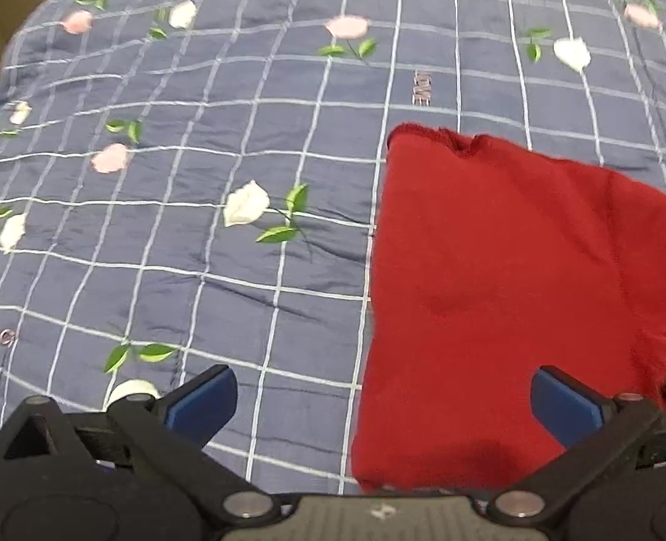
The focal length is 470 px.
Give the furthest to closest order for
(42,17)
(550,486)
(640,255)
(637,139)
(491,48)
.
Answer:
(42,17) > (491,48) > (637,139) > (640,255) > (550,486)

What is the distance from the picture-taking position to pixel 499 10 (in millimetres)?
453

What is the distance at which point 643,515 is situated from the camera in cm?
4.8

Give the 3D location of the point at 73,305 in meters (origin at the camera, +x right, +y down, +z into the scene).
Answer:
(-0.250, 0.034, 0.391)

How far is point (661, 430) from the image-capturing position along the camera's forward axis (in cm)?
7.4

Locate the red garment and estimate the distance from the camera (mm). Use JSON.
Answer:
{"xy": [512, 299], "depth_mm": 315}

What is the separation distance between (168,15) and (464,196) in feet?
1.63

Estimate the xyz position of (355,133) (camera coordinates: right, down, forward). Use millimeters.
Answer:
(19, -126, 414)

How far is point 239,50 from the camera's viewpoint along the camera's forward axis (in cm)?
49.8

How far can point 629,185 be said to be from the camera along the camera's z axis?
0.980ft

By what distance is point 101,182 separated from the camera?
17.81 inches

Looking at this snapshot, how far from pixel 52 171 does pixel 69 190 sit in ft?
0.18

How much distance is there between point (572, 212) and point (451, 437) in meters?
0.20

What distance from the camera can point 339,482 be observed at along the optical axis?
0.30m

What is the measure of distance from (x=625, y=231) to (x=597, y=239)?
0.078 feet

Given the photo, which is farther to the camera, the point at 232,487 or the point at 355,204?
the point at 355,204

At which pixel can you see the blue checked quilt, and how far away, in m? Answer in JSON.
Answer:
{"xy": [193, 174], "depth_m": 0.429}

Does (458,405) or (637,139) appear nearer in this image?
(458,405)

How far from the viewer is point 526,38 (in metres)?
0.43
